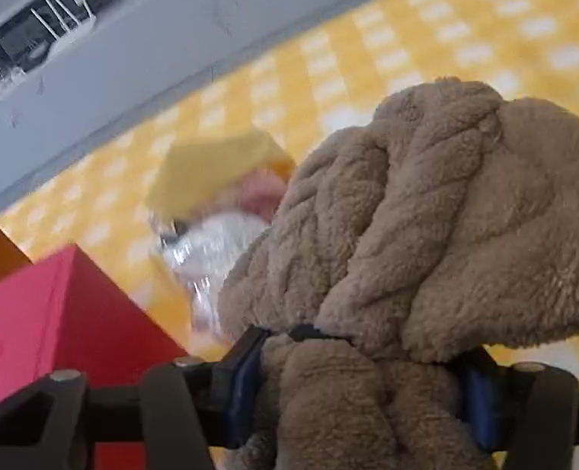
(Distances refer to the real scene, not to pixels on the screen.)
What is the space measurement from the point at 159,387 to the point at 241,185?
10.55 inches

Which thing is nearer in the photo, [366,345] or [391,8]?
[366,345]

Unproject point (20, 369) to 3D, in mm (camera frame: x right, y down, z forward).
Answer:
(-124, 62, 236)

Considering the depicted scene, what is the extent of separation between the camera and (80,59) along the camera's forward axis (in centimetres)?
170.8

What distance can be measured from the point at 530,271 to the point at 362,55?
448 mm

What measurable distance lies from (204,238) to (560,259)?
10.14 inches

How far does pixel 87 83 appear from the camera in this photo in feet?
5.80

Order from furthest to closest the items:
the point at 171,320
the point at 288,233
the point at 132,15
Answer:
the point at 132,15, the point at 171,320, the point at 288,233

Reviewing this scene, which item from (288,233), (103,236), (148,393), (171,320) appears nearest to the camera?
(148,393)

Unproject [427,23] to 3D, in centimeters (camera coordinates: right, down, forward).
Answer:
(12.5, -19.6, 49.4)

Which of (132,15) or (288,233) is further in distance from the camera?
(132,15)

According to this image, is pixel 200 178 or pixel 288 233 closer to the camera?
pixel 288 233

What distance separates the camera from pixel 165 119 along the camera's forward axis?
2.029 ft

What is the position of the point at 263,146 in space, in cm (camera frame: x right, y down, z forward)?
(-1.8, -6.0, 38.6)

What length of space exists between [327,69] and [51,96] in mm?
1553

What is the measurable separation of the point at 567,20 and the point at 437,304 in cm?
40.5

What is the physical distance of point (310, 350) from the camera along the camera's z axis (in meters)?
0.11

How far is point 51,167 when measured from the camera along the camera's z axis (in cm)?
188.9

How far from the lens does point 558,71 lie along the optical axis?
1.195 ft

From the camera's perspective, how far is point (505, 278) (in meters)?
0.10

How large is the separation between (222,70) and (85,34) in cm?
47.7

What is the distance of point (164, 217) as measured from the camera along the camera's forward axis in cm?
33.8

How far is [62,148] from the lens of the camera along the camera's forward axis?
6.274 feet
